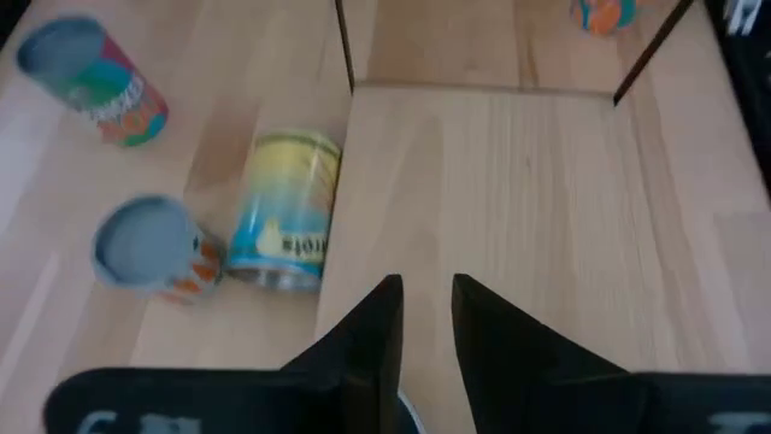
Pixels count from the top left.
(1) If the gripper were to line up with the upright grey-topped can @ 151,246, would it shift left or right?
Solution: Left
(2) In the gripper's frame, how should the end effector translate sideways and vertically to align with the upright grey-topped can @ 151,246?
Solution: 16.7 cm left / 4.7 cm down
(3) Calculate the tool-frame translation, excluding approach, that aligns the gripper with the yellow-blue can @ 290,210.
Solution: 7.2 cm left / 2.2 cm down
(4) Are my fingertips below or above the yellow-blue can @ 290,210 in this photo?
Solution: Below
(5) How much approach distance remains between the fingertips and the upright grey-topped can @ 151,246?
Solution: Around 13.7 cm
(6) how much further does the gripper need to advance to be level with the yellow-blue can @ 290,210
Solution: Around 13.6 cm
